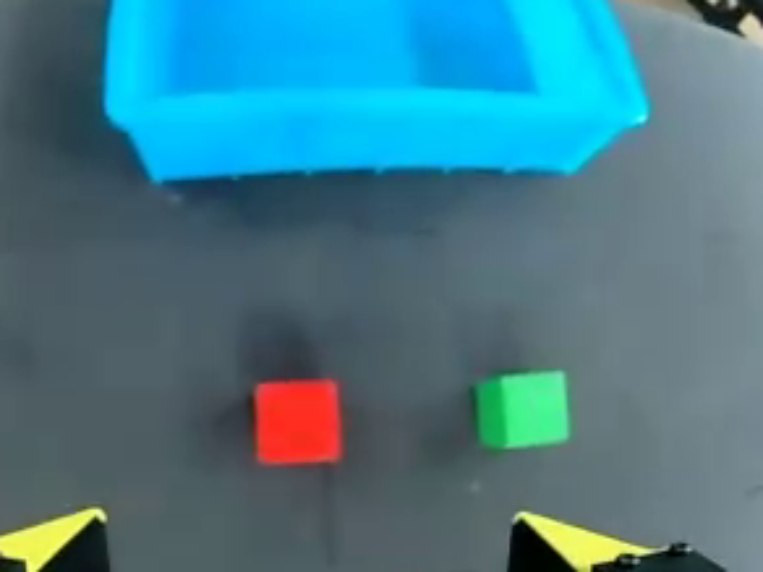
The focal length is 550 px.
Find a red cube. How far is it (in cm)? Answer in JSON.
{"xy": [296, 424], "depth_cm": 20.8}
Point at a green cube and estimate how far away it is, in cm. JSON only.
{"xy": [521, 408], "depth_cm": 21.6}
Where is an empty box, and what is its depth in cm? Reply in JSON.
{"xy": [364, 19], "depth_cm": 27.7}
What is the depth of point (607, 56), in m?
0.211
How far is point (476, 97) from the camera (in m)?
0.196
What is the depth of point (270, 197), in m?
0.255
